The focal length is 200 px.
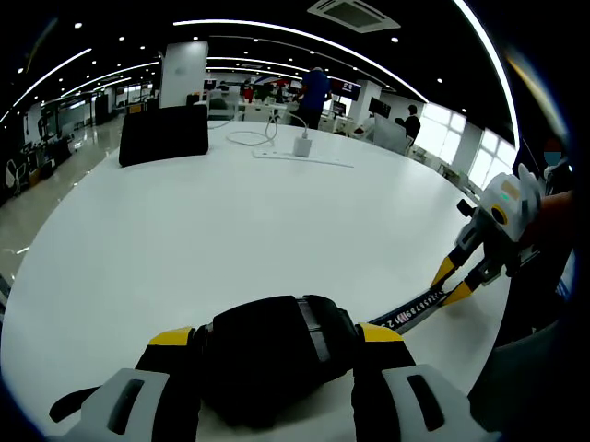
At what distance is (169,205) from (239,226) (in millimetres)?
112

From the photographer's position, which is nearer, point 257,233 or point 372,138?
point 257,233

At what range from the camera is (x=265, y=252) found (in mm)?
212

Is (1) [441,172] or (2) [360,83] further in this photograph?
(2) [360,83]

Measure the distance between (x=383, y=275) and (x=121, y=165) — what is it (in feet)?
1.839

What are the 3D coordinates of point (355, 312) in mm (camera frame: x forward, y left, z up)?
(170, -69, -77)

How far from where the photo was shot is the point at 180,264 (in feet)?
0.578

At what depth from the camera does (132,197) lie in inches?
9.58

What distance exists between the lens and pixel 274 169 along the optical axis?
0.397 meters

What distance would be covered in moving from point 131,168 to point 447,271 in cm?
60.2

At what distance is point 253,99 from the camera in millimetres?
2911

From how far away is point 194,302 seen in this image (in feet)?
0.491

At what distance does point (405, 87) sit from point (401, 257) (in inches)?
251.65

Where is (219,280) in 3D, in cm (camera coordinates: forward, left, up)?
(17.3, 6.0, -4.5)

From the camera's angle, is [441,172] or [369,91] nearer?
[441,172]

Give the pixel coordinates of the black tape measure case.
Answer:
[277, 354]

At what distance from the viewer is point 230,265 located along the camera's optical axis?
190mm

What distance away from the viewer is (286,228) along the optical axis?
25.1 cm
